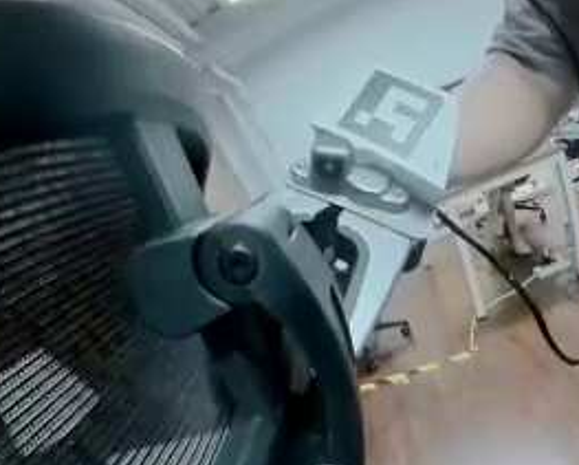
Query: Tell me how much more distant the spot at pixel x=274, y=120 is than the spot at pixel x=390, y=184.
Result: In this image, the spot at pixel x=274, y=120 is behind the spot at pixel x=390, y=184 by roughly 291 centimeters.
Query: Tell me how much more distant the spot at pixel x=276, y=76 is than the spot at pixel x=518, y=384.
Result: In this image, the spot at pixel x=276, y=76 is behind the spot at pixel x=518, y=384 by roughly 192 centimeters.
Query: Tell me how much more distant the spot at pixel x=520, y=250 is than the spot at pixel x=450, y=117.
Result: In this image, the spot at pixel x=520, y=250 is behind the spot at pixel x=450, y=117 by roughly 195 centimeters.
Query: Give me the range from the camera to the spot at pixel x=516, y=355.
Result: From where the picture was taken, the spot at pixel x=516, y=355 is about 133 centimeters away.
